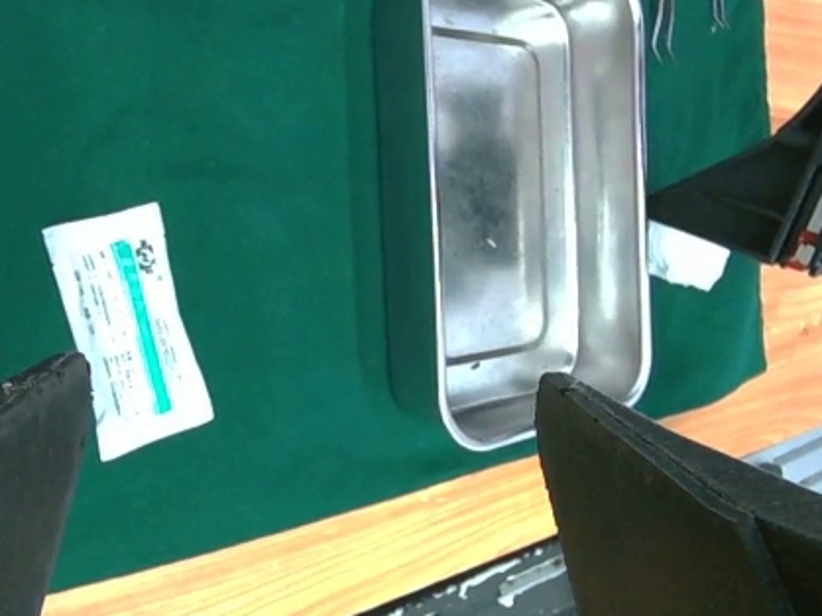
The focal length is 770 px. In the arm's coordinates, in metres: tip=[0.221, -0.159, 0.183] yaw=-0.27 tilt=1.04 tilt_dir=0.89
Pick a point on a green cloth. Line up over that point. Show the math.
Green cloth: at (18, 65)
Going straight down, the gripper lands at: (65, 346)
Error right in the picture ~ -0.022 m
Error up in the picture ~ 0.103 m
Picture right, in the arm's axes = (cos(yaw), sin(yaw)) = (cos(-0.27), sin(-0.27)) = (0.964, -0.267)
Picture up, in the arm's axes = (-sin(yaw), cos(yaw)) = (0.267, 0.964)
Move = error right * picture right + error up * picture up = -0.022 * (0.964, -0.267) + 0.103 * (0.267, 0.964) = (0.006, 0.105) m
Target = tip + move = (0.221, -0.159) + (0.006, 0.105) = (0.227, -0.054) m
Distance to move = sqrt(0.006**2 + 0.105**2) = 0.105 m
Lined up already (within 0.02 m)? 0.105 >= 0.02, so no
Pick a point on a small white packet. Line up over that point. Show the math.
Small white packet: at (111, 262)
Going straight down, the gripper lands at: (65, 346)
Error right in the picture ~ 0.016 m
Error up in the picture ~ 0.033 m
Picture right, in the arm's axes = (cos(yaw), sin(yaw)) = (cos(-0.27), sin(-0.27)) = (0.964, -0.267)
Picture up, in the arm's axes = (-sin(yaw), cos(yaw)) = (0.267, 0.964)
Move = error right * picture right + error up * picture up = 0.016 * (0.964, -0.267) + 0.033 * (0.267, 0.964) = (0.024, 0.028) m
Target = tip + move = (0.221, -0.159) + (0.024, 0.028) = (0.245, -0.131) m
Distance to move = sqrt(0.024**2 + 0.028**2) = 0.037 m
Lined up already (within 0.02 m)? 0.037 >= 0.02, so no
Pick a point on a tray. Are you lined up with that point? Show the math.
Tray: at (508, 44)
Going straight down, the gripper lands at: (65, 346)
Error right in the picture ~ 0.231 m
Error up in the picture ~ 0.166 m
Picture right, in the arm's axes = (cos(yaw), sin(yaw)) = (cos(-0.27), sin(-0.27)) = (0.964, -0.267)
Picture up, in the arm's axes = (-sin(yaw), cos(yaw)) = (0.267, 0.964)
Move = error right * picture right + error up * picture up = 0.231 * (0.964, -0.267) + 0.166 * (0.267, 0.964) = (0.267, 0.098) m
Target = tip + move = (0.221, -0.159) + (0.267, 0.098) = (0.488, -0.061) m
Distance to move = sqrt(0.267**2 + 0.098**2) = 0.284 m
Lined up (within 0.02 m)? 0.284 >= 0.02, so no
